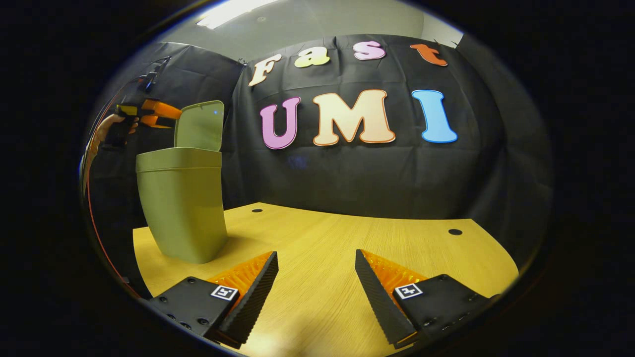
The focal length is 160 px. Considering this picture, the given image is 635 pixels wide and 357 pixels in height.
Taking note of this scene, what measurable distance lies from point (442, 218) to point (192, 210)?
829mm

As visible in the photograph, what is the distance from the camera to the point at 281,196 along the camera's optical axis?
86.5 cm

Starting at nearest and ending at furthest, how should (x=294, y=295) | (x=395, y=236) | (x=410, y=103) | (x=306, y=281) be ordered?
(x=294, y=295) < (x=306, y=281) < (x=395, y=236) < (x=410, y=103)

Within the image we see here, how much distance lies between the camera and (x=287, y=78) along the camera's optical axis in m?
0.75

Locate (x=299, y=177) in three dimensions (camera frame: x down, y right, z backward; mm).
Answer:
(-30, -85, -788)

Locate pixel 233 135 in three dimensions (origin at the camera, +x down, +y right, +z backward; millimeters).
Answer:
(-373, -575, -935)

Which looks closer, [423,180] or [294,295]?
[294,295]

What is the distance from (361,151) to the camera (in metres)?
0.62

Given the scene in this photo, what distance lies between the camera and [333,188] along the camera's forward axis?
70.9 cm

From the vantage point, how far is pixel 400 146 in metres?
0.54

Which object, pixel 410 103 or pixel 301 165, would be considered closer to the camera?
pixel 410 103

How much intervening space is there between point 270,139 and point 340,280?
83.6cm

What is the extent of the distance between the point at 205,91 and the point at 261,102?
0.47 meters

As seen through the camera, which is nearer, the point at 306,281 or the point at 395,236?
the point at 306,281

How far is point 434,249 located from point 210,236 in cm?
57.1

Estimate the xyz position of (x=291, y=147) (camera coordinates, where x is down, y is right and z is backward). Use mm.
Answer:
(-207, -128, -784)

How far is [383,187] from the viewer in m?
0.60

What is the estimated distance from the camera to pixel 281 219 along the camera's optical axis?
25.30 inches

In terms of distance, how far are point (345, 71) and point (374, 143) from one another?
46.5 cm

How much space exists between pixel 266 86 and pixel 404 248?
47.84 inches

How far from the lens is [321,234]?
487 millimetres

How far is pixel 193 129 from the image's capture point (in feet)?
1.13

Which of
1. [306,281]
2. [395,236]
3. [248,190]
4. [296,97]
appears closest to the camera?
[306,281]
